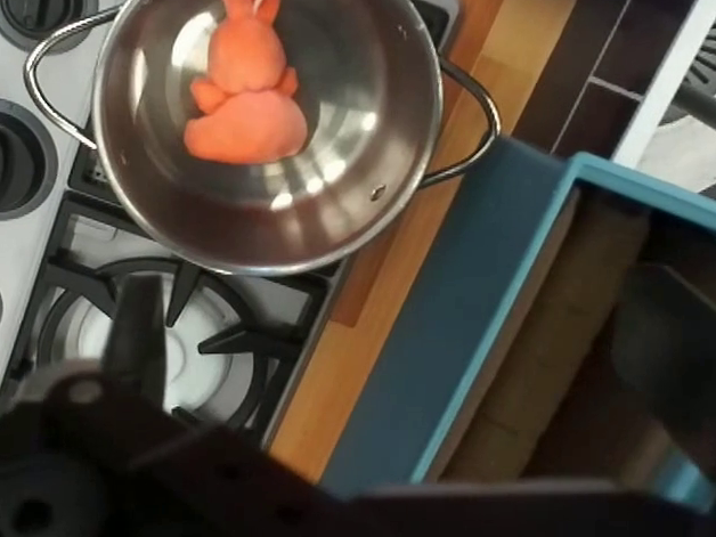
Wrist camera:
<question>Point to a steel pot, then give the depth in m.</question>
<answer><275, 242>, 0.323 meters</answer>
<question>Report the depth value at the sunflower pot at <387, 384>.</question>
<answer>Not in this picture</answer>
<question>Does the spot at pixel <560, 6> or the spot at pixel <297, 259> sit farther from the camera?</question>
<answer>The spot at pixel <560, 6></answer>
